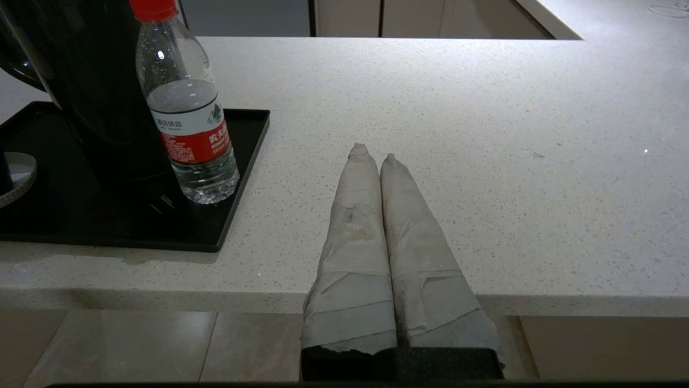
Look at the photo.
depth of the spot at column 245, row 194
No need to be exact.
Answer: 42 cm
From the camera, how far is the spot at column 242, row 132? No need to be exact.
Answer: 51 cm
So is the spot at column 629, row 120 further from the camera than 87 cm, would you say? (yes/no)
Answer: no
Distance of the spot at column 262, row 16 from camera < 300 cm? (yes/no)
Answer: yes
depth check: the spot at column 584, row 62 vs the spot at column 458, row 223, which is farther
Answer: the spot at column 584, row 62
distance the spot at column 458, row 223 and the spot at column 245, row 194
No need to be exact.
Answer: 24 cm
